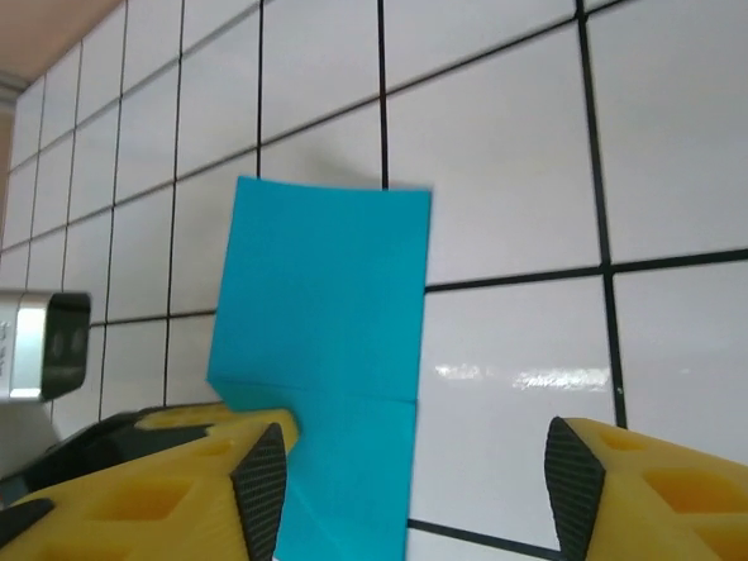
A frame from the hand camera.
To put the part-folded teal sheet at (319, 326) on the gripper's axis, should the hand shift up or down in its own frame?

Move the gripper down.

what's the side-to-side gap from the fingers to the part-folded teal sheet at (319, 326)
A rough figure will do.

My estimate is 4 cm left.

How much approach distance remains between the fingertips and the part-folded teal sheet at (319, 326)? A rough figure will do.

About 13 cm along the axis.

